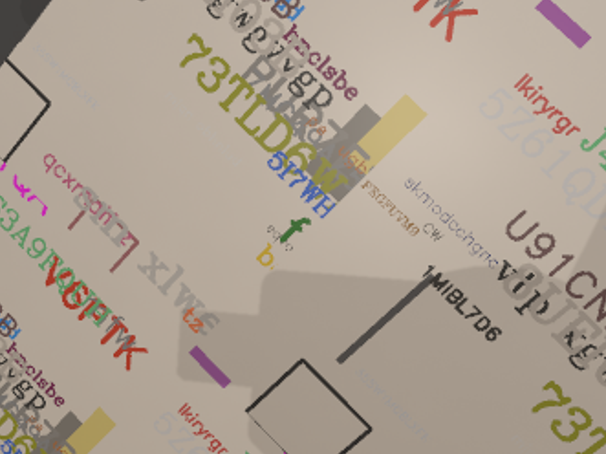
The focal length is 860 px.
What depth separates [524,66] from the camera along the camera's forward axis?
23.6cm

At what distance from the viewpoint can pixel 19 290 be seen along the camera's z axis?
280mm

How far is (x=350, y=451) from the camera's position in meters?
0.27

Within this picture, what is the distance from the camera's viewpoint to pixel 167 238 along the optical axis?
0.871ft

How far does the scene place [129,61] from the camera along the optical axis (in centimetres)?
25.8

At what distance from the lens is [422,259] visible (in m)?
0.25
